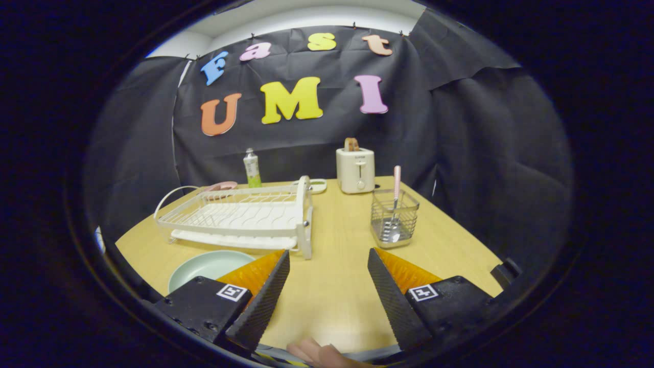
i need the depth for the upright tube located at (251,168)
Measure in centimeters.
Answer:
About 63.3 cm
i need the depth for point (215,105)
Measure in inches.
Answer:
About 28.8 in
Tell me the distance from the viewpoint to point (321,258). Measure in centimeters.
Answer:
About 28.6 cm
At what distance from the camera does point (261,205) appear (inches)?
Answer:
About 20.0 in
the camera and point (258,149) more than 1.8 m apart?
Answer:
No
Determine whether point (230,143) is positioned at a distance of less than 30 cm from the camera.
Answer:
No
